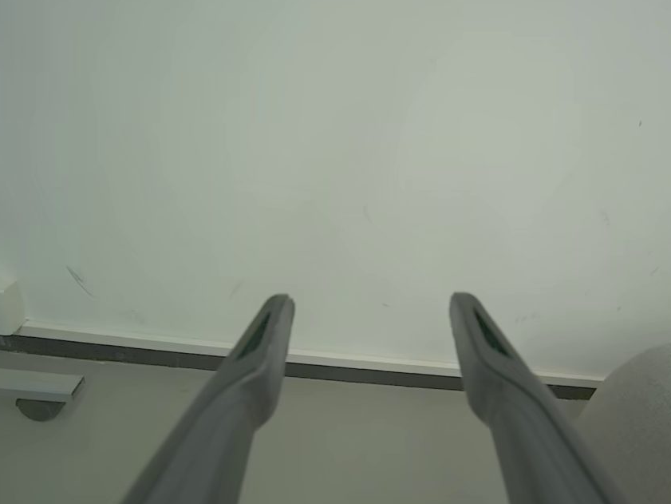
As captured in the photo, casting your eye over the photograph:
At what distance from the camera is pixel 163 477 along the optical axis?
0.197 feet

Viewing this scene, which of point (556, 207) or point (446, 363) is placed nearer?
point (556, 207)

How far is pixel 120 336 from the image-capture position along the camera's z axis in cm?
73.6

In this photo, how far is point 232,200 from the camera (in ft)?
2.087

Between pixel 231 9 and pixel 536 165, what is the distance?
0.505 metres

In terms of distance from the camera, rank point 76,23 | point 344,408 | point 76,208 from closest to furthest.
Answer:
point 76,23 → point 76,208 → point 344,408

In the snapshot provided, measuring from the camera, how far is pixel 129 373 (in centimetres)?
74.3

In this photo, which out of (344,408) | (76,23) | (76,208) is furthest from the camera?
(344,408)

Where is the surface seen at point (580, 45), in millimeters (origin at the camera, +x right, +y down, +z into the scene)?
(356, -301, 546)

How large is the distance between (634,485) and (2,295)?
3.288 ft

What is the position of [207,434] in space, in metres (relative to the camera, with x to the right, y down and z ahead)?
(-0.023, 0.033, 0.069)

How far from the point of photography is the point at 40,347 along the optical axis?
72.5 cm

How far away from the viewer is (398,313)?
0.742 m

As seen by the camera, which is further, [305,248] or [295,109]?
[305,248]

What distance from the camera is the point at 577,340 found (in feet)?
2.583

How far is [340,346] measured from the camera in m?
0.774

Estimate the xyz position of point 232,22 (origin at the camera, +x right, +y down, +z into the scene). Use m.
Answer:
(-0.135, -0.303, 0.535)

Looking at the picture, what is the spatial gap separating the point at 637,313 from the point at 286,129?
2.586 ft

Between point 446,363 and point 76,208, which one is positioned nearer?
point 76,208

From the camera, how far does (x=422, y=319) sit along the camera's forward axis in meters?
0.749

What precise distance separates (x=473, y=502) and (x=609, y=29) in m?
0.762

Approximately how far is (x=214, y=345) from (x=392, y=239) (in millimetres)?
398

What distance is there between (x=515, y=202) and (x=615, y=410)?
36.1 centimetres
